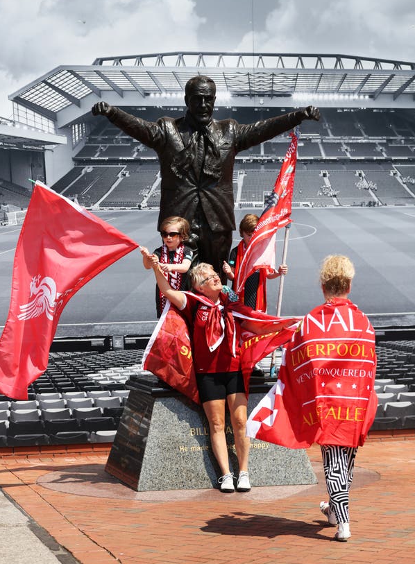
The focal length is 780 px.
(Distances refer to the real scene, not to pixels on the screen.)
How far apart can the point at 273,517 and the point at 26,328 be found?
2.67m

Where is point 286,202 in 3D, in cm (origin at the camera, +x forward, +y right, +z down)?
(693, 70, -71)

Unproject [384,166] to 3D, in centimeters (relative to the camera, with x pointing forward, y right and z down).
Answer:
(7742, 1755, -1147)

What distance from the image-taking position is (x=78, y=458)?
8.38 meters

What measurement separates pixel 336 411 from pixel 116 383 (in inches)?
285

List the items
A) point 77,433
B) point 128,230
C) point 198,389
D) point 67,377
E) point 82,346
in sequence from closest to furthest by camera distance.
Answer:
point 198,389, point 77,433, point 67,377, point 82,346, point 128,230

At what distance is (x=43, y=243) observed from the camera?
6794 mm

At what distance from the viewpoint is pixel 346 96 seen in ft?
256

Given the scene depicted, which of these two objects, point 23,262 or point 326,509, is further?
point 23,262

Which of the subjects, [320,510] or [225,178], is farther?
[225,178]

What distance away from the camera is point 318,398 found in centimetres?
493

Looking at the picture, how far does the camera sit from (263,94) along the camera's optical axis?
78.2 metres

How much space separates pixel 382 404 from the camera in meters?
9.44

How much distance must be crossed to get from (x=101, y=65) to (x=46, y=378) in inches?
2255

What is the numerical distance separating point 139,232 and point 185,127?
37.4 m

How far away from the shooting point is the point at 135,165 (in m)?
77.4

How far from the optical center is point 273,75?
2726 inches

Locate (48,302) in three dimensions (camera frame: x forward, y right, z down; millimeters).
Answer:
(6677, -1359, 178)

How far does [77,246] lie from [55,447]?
278 cm

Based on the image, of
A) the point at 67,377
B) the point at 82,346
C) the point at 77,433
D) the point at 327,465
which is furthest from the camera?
the point at 82,346

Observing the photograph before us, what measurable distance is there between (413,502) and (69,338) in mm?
15546

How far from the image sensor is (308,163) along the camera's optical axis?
3060 inches

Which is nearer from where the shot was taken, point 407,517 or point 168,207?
point 407,517
